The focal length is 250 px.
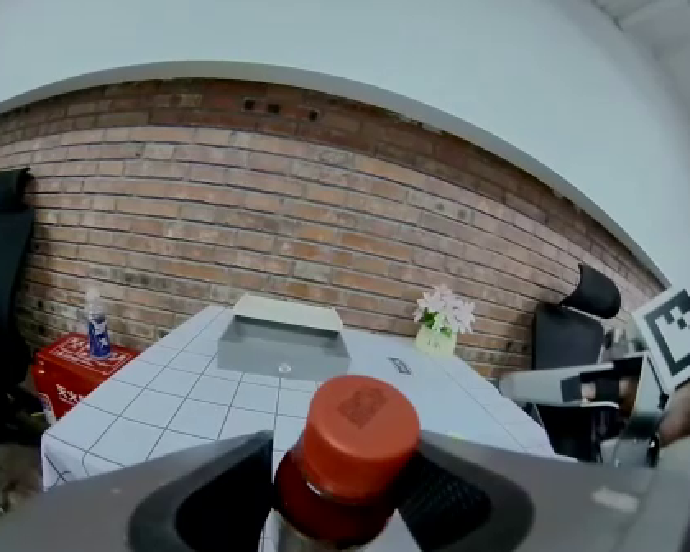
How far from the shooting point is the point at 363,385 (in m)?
0.084

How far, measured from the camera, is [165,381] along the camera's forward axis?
0.982 feet

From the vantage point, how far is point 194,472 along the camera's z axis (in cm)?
5.2

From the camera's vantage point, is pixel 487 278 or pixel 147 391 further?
pixel 487 278

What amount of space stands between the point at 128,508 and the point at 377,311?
783 mm

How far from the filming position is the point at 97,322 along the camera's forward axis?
0.540m

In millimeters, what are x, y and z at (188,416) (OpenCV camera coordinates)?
(-202, 177, 250)

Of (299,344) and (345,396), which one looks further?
(299,344)

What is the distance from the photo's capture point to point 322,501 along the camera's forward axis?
0.219 ft

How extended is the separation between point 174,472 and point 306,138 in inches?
31.48

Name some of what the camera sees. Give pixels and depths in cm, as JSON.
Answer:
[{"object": "box", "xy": [280, 340], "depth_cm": 53.3}, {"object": "red cap", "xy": [344, 449], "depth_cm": 6.1}]

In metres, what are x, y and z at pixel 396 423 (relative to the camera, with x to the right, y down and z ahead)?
(0.018, 0.049, 0.073)

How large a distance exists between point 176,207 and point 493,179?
3.423 feet

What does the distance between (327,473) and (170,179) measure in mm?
863

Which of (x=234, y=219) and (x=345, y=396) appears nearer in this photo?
(x=345, y=396)

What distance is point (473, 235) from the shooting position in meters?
0.817

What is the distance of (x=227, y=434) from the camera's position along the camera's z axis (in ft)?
0.799

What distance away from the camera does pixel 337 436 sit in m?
0.064
